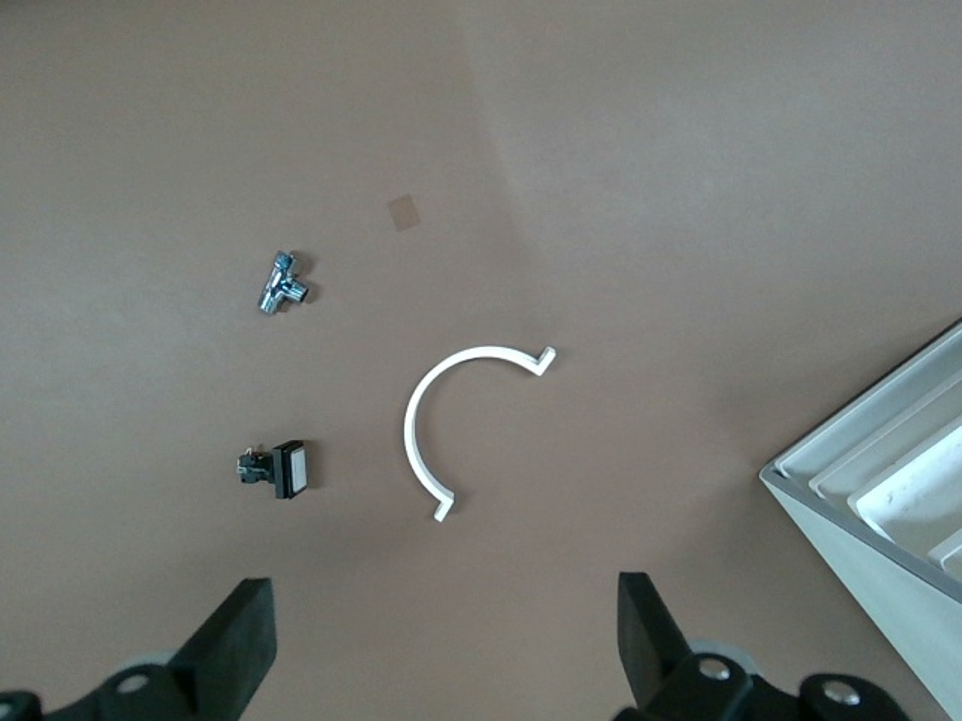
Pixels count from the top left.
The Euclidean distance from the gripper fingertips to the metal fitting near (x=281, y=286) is 17 in.
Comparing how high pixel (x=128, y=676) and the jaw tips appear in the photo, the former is lower.
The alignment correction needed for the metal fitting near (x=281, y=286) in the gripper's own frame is 7 in to the left and 4 in up.
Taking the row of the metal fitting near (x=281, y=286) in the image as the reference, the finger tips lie below it.
